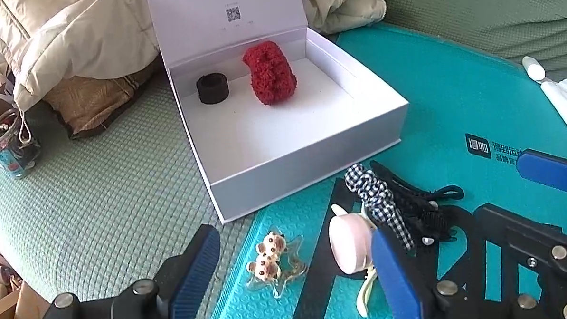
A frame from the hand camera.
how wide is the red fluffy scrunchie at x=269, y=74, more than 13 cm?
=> nope
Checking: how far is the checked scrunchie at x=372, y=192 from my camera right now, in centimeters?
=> The checked scrunchie at x=372, y=192 sits about 25.7 cm away.
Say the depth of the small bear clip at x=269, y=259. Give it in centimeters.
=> The small bear clip at x=269, y=259 sits about 21.2 cm away.
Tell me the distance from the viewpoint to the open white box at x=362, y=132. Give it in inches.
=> About 11.6 in.
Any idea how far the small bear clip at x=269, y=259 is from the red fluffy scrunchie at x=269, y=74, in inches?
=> ~8.7 in
